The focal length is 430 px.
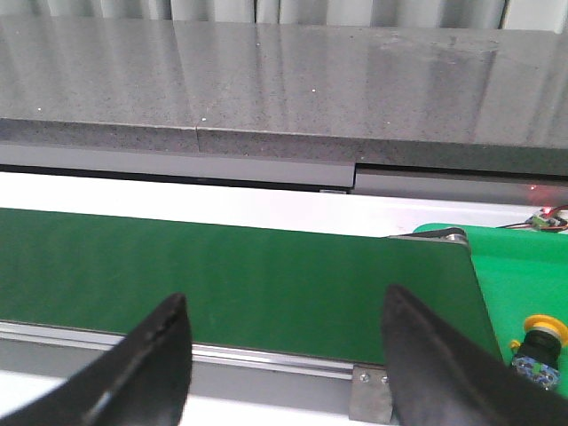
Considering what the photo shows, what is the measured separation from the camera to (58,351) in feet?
1.37

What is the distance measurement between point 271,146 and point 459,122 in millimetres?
261

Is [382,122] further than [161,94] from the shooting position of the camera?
No

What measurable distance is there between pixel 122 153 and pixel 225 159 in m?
0.15

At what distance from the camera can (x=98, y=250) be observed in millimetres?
431

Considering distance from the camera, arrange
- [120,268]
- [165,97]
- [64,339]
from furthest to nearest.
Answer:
[165,97]
[120,268]
[64,339]

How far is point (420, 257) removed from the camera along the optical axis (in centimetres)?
41.4

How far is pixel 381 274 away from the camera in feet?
1.30

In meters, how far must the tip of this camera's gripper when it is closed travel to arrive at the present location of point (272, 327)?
0.24

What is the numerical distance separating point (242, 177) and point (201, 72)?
252 mm

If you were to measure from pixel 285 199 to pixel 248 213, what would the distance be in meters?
0.06

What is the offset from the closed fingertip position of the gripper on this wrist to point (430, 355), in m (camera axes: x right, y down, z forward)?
(0.026, -0.003, -0.035)

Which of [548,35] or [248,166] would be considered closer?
[248,166]

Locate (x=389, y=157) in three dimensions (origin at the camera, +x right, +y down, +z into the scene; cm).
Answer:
(13.5, -6.1, 57.7)

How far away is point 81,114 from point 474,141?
0.54 meters

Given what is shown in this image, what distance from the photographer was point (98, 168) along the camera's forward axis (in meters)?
0.66

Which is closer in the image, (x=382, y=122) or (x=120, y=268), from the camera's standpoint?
(x=120, y=268)

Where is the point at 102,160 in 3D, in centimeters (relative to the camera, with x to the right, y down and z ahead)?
(-27.6, -6.5, 65.3)

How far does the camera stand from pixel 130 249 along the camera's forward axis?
16.96 inches

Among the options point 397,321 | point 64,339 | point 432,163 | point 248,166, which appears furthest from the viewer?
point 248,166

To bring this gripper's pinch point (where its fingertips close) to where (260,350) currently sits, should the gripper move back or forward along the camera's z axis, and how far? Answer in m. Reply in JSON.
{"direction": "forward", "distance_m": 0.218}

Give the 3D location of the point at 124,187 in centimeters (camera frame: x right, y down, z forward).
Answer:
(-24.1, -2.4, 64.6)

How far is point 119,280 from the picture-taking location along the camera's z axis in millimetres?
397

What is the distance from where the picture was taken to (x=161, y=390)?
0.09 metres

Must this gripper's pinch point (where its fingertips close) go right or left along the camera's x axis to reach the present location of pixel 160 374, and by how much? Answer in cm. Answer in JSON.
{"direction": "left", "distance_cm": 2.7}

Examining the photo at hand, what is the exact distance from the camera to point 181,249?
1.410ft
